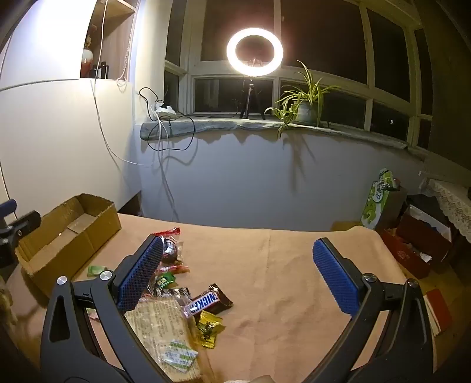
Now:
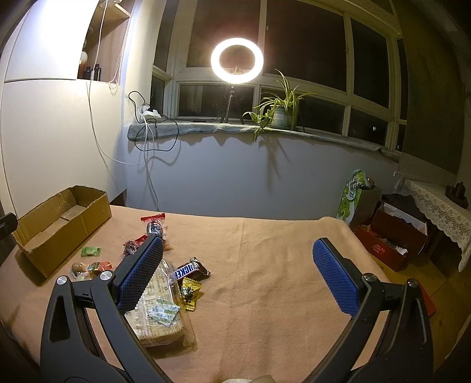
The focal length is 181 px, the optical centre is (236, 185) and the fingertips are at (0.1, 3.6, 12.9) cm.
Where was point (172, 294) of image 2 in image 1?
[188, 332]
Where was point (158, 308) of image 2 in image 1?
[172, 353]
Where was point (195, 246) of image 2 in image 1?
[215, 268]
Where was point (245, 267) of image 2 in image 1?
[272, 294]
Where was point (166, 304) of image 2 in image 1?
[181, 349]
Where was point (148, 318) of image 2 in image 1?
[161, 362]
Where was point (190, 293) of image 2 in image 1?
[210, 329]
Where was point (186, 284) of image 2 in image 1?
[204, 318]
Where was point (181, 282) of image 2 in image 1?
[199, 316]
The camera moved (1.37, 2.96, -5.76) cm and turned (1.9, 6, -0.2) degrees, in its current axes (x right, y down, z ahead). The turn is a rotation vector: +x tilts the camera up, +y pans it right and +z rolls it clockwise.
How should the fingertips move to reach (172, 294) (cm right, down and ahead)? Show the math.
Same point in image 1: (188, 332)
Lens distortion: too large to triangulate
Depth ≈ 17.9 cm
Right of the camera ≈ -7.8 cm
Down from the camera ≈ 13.1 cm
Offset = (right, down, depth) - fingertips = (-7.8, 13.1, 17.9) - (0.1, 3.6, 12.9) = (-7.9, 9.5, 5.0) cm
Between the fingers? no
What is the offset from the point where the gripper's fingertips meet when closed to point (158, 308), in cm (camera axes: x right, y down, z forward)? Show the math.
Same point in image 1: (172, 353)
Lens distortion: too large to triangulate
Depth ≈ 15.5 cm
Right of the camera ≈ -8.9 cm
Down from the camera ≈ 13.9 cm
Offset = (right, down, depth) - fingertips = (-8.9, 13.9, 15.5) - (0.1, 3.6, 12.9) = (-9.0, 10.3, 2.6) cm
Between the fingers? no
